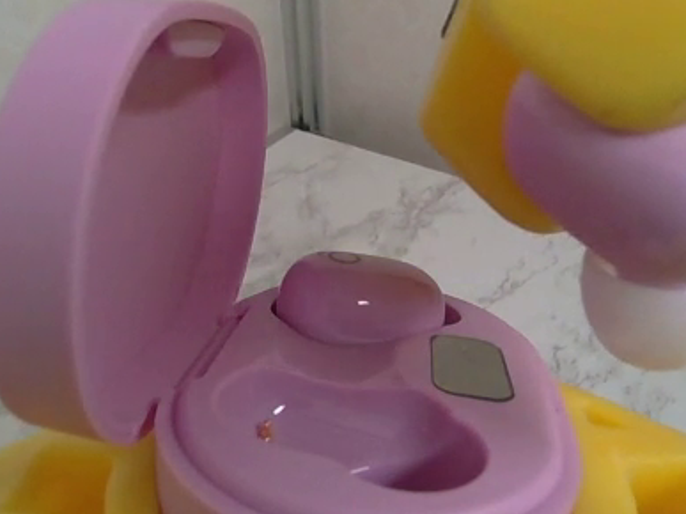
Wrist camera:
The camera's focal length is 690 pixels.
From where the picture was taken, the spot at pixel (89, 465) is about 7 cm away.
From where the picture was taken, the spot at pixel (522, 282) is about 61 cm away.
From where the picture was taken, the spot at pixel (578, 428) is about 7 cm away.
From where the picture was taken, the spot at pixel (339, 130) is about 92 cm away.
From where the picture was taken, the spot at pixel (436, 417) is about 7 cm away.
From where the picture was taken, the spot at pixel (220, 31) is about 7 cm away.
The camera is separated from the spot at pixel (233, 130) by 9 cm.
